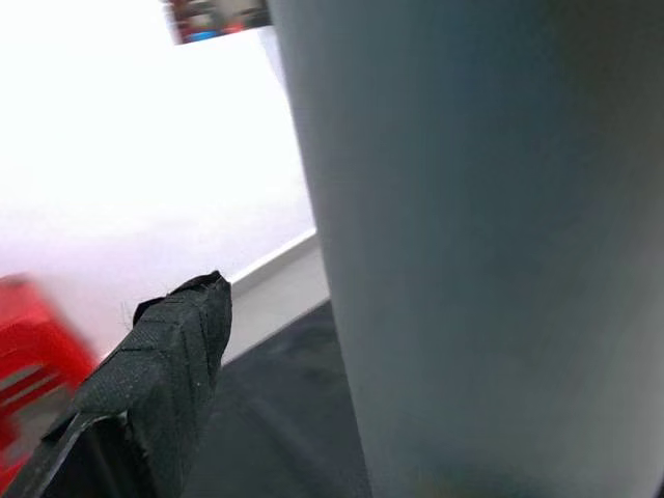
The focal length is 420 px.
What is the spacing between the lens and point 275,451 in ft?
0.767

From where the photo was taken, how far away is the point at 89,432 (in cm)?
5.5

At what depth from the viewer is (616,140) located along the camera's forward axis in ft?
0.100

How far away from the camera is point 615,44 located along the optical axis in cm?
2.8

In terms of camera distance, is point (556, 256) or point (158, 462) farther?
point (158, 462)

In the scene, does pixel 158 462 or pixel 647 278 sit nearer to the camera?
pixel 647 278

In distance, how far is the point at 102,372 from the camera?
0.214 feet

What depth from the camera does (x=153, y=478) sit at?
6.0 cm

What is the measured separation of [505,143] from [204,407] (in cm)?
6.7

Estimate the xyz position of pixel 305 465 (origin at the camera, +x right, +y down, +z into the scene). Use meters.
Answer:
(-0.013, 0.121, 0.225)

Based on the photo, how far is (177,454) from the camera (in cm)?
6.5

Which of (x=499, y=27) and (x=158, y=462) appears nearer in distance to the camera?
(x=499, y=27)

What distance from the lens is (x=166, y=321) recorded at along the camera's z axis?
0.077 m

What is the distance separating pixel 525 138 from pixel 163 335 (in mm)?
64

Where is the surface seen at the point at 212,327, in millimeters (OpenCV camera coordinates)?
(-24, 18, 86)

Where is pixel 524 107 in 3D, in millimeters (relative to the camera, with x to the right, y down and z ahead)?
(14, -10, 30)

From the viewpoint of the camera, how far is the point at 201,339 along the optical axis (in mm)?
79

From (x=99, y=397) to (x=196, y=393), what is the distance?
0.055 feet

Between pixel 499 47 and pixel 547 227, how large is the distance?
1.4 cm
